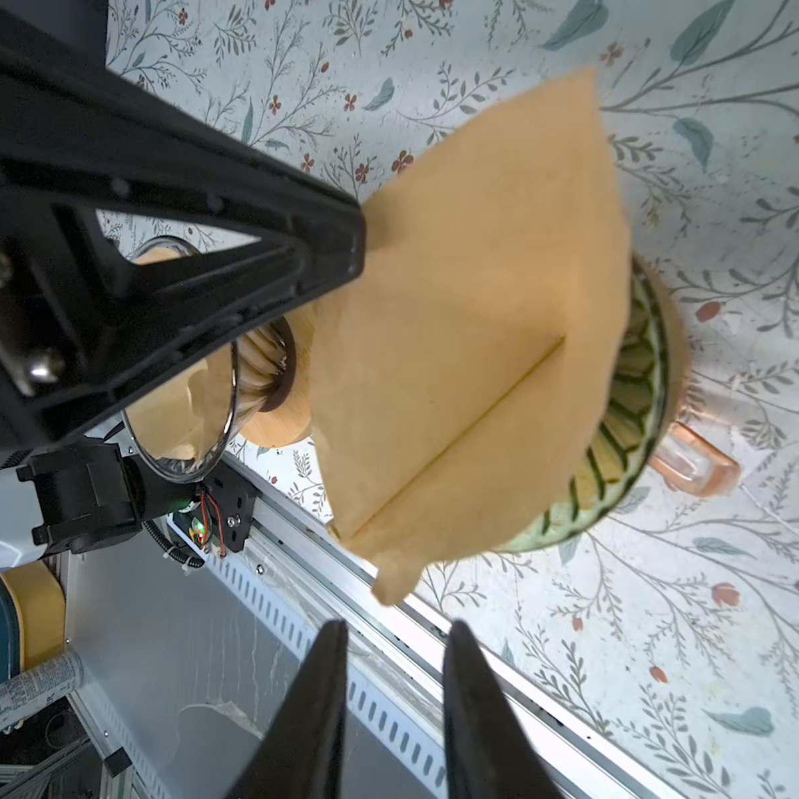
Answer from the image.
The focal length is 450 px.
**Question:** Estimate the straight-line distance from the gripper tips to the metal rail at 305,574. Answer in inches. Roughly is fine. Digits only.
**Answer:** 13

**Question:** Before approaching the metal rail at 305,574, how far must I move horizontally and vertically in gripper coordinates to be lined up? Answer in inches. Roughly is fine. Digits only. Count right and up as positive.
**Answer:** (-3, -9)

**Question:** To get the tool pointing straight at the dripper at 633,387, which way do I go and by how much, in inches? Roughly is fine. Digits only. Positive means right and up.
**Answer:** (2, 2)

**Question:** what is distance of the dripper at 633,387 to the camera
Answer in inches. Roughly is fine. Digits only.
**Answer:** 4

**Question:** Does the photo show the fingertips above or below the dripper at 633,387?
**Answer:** below

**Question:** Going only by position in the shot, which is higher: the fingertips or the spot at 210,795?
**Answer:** the fingertips

